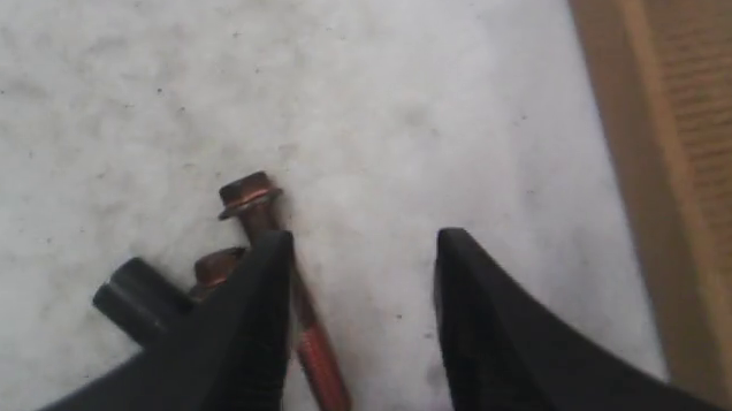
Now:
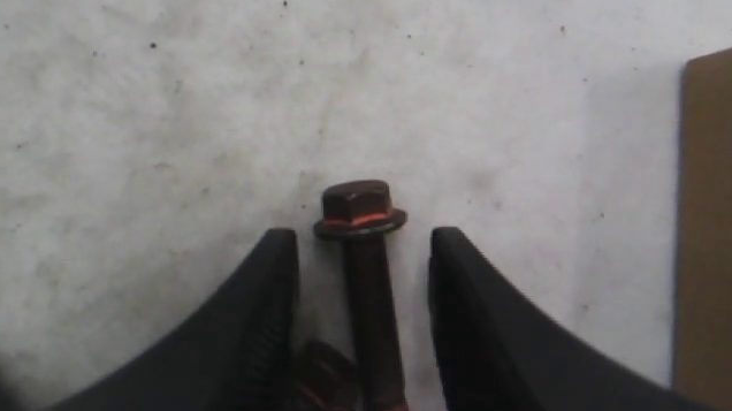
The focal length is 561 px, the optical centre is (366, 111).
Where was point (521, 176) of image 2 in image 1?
[446, 104]
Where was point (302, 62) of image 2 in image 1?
[258, 71]
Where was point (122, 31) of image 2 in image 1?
[136, 91]
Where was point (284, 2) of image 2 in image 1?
[235, 34]
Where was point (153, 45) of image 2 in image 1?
[157, 93]
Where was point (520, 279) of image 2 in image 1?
[467, 180]
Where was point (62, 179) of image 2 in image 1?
[126, 196]
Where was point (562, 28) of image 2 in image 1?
out of view
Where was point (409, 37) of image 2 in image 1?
[329, 30]
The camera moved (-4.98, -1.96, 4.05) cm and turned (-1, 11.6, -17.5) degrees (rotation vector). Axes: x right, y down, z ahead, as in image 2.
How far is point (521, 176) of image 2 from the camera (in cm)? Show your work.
Same point in image 1: (446, 104)
Lens distortion: small
With the camera's turn undone = (446, 104) rotated by (1, -11.6, 17.5) degrees = (333, 101)
Shift in x = 333 - 521 = -188 px
Pixels from centre = 333 - 366 = -33 px
Depth = (focal length × move right - pixels from centre × move ahead) / shift = (561 × (-4.98) - (-33) × 4.05) / (-188) = (-2793.78 - (-133.65)) / (-188) = -2660.13 / (-188) = 14.1 cm
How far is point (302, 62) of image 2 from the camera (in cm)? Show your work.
Same point in image 1: (258, 71)
Lens distortion: small
With the camera's turn undone = (258, 71) rotated by (1, -11.6, 17.5) degrees = (155, 8)
Shift in x = 155 - 302 = -147 px
Pixels from centre = 155 - 366 = -211 px
Depth = (focal length × move right - pixels from centre × move ahead) / shift = (561 × (-4.98) - (-211) × 4.05) / (-147) = (-2793.78 - (-854.55)) / (-147) = -1939.23 / (-147) = 13.2 cm
